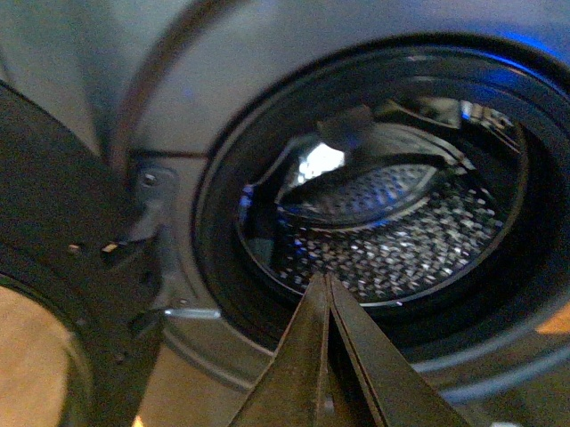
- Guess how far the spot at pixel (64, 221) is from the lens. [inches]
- About 8.4 inches.
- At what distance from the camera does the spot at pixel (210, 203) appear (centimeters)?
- About 30.1 centimeters.
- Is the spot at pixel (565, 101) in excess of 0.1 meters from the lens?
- Yes.
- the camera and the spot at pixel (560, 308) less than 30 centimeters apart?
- No.
